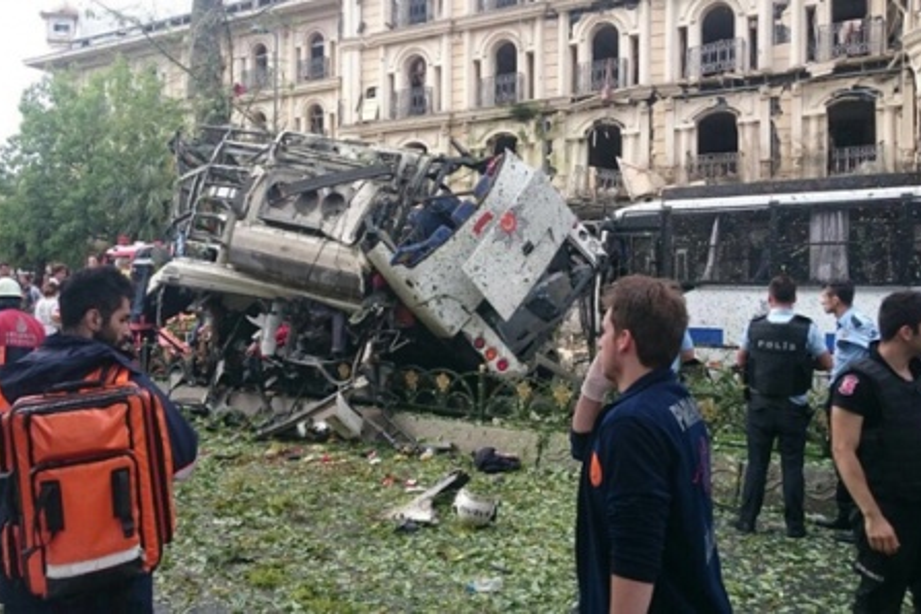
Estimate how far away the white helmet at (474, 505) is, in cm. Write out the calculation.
Edges: (453, 500), (496, 517)
True size ≈ 33.4 cm
Apparent size = √((496 − 453)² + (517 − 500)²) = 46 px
Focal length ≈ 870 px
Depth = focal length × true size / apparent size = 870 × 33.4 / 46 = 631.7 cm
